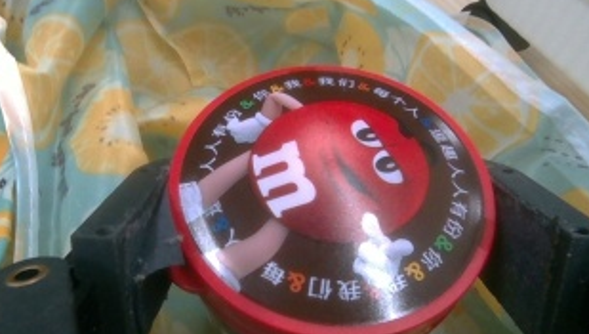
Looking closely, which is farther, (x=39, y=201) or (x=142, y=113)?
(x=142, y=113)

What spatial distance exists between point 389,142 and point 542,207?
0.026 metres

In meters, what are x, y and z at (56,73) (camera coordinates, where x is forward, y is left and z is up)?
(0.133, 0.079, 0.031)

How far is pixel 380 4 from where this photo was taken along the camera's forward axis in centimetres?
14.4

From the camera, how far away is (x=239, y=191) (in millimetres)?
73

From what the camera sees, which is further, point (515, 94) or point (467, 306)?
point (467, 306)

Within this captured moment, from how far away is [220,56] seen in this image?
21.7 centimetres

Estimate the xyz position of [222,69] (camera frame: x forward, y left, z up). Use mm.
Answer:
(216, 38, 51)

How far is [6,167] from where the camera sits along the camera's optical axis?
4.79 inches

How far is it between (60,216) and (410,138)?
0.101 metres

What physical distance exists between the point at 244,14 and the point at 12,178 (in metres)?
0.134

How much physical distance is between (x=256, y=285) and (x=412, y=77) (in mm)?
109

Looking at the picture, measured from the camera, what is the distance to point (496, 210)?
2.99 inches

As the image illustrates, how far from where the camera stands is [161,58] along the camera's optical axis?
0.204 metres

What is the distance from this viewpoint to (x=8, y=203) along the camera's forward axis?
0.110 metres

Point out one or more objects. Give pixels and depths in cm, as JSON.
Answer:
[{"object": "red lid", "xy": [330, 210], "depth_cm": 6.9}]

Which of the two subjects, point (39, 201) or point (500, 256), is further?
point (39, 201)

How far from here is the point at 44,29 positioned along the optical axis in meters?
0.139
